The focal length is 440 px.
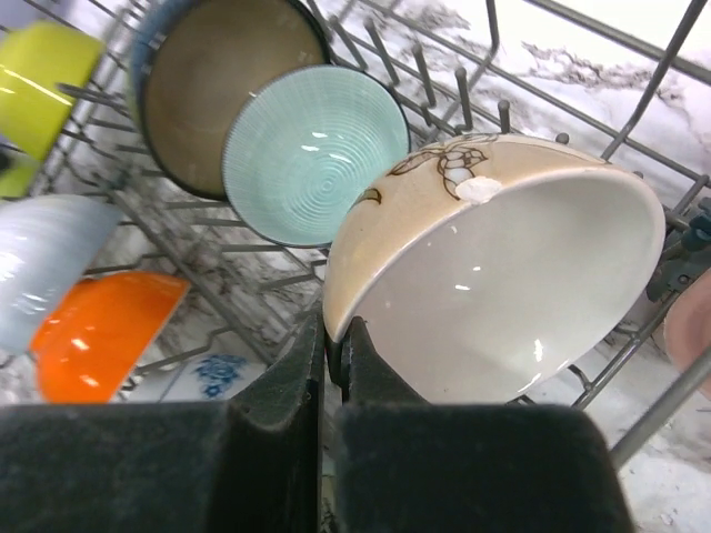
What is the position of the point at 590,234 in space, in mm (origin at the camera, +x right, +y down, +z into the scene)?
(80, -12, 149)

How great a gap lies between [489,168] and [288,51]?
196 mm

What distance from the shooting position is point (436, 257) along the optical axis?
0.525 feet

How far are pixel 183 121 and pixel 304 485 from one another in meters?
0.240

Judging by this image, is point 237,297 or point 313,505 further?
point 237,297

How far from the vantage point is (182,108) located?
248 mm

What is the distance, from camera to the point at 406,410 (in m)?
0.033

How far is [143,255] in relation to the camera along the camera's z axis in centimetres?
39.7

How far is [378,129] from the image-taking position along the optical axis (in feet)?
0.866

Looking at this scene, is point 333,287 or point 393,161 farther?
point 393,161

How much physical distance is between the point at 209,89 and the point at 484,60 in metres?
0.184

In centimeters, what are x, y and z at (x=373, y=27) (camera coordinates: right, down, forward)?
(1.1, -17.9, 32.0)

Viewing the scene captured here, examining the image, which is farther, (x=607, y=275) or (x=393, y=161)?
(x=393, y=161)

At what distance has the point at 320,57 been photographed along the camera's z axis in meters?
0.268

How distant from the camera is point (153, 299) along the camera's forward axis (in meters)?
0.266

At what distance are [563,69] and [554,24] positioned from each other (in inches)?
1.27

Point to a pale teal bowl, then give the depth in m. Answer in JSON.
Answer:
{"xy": [311, 150], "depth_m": 0.288}

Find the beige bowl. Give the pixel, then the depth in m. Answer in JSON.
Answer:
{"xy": [489, 278], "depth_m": 0.171}

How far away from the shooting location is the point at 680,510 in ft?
0.776
